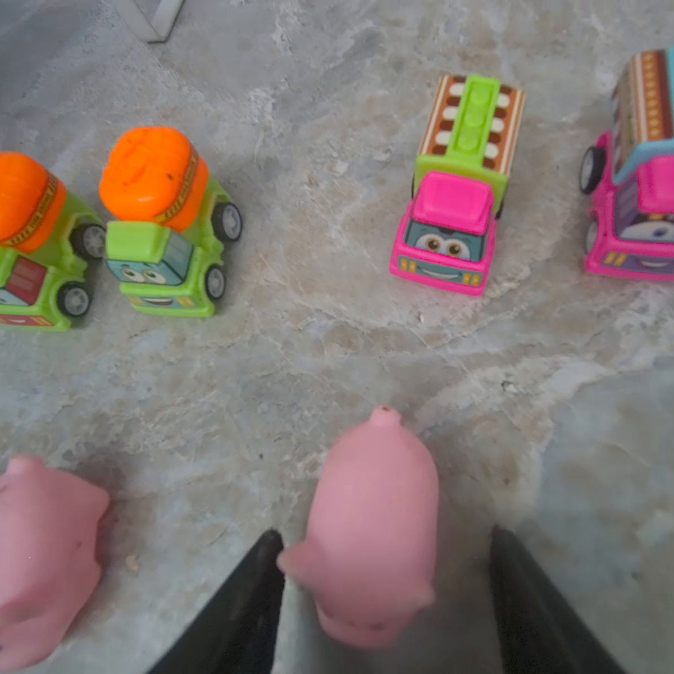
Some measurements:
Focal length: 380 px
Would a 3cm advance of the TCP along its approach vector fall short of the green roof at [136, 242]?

yes

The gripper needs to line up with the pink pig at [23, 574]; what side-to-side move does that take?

8.8cm to the left

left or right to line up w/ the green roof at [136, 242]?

left

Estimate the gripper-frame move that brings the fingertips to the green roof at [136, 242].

7.1cm to the left / 6.1cm up / 4.9cm forward

